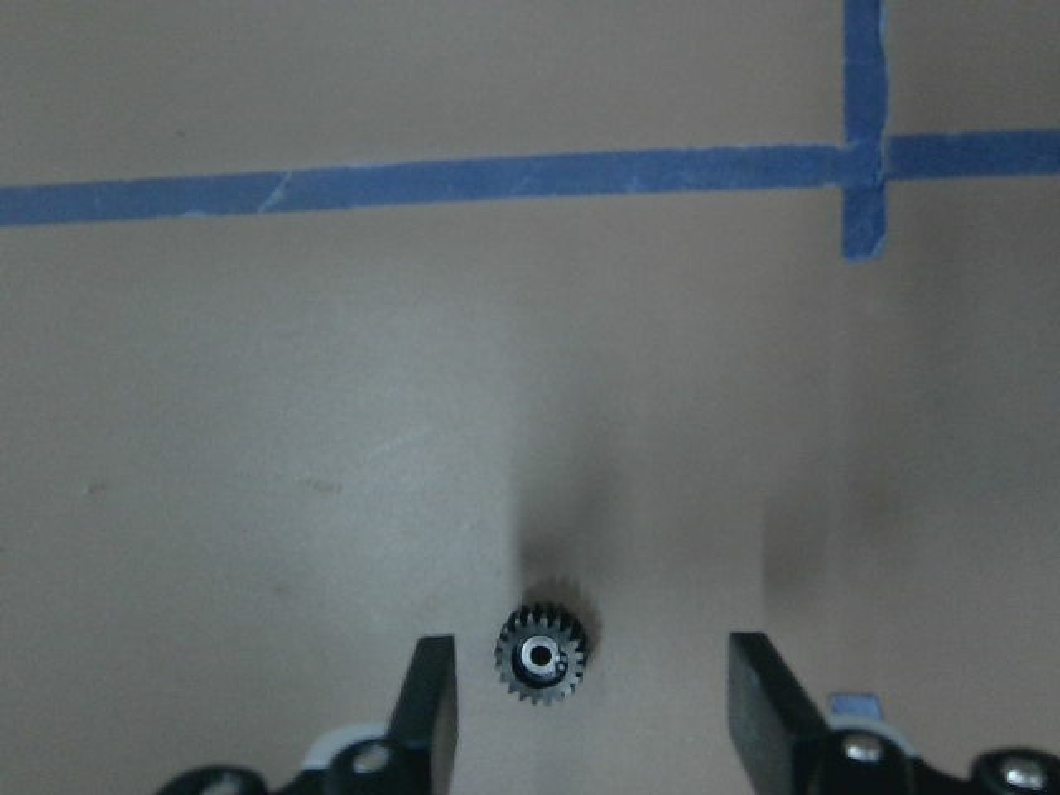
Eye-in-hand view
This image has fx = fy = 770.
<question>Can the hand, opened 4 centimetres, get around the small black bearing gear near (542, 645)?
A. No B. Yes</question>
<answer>B. Yes</answer>
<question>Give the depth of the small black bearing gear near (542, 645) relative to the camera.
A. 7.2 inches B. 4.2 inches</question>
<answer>A. 7.2 inches</answer>
